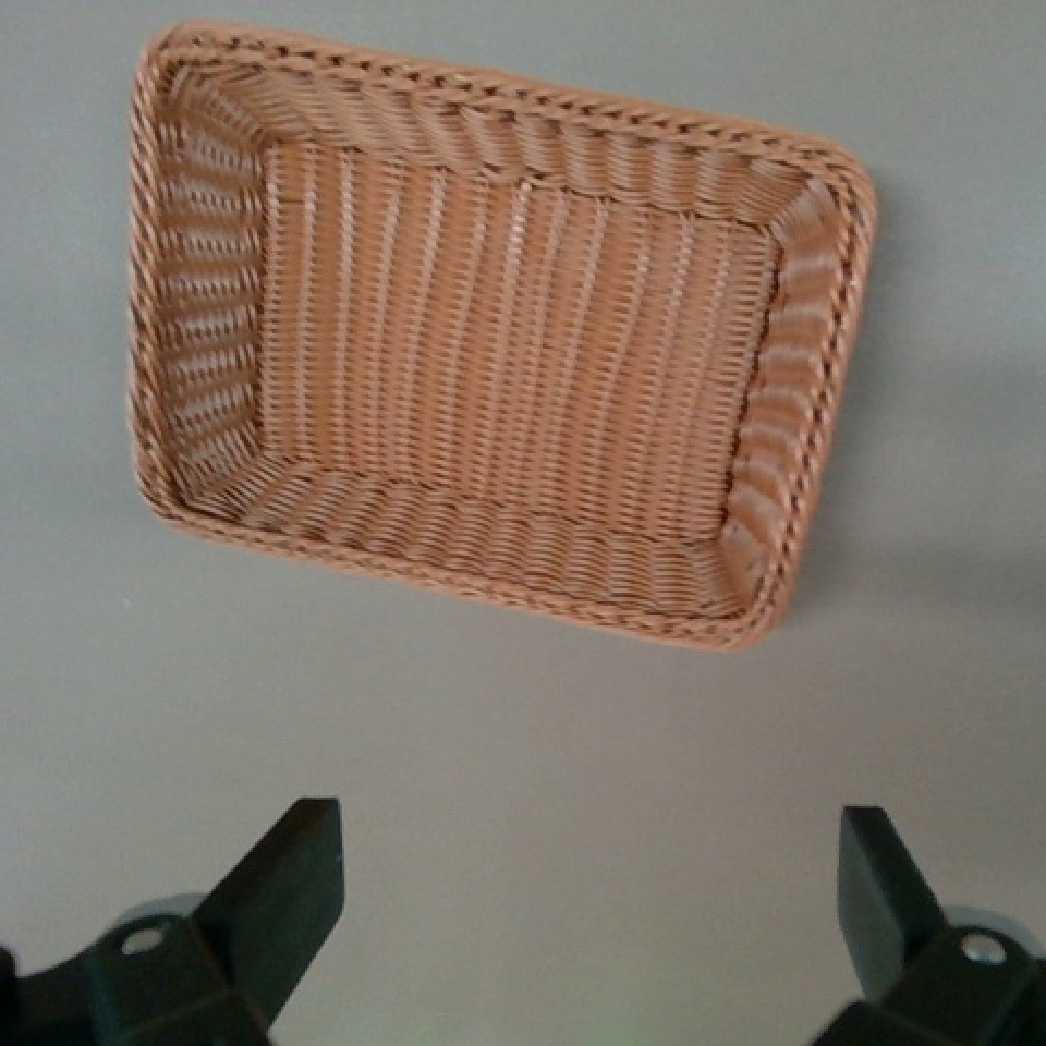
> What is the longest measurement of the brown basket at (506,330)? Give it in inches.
13.6
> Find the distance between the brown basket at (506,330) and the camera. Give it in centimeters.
45.4
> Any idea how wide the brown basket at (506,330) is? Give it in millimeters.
247
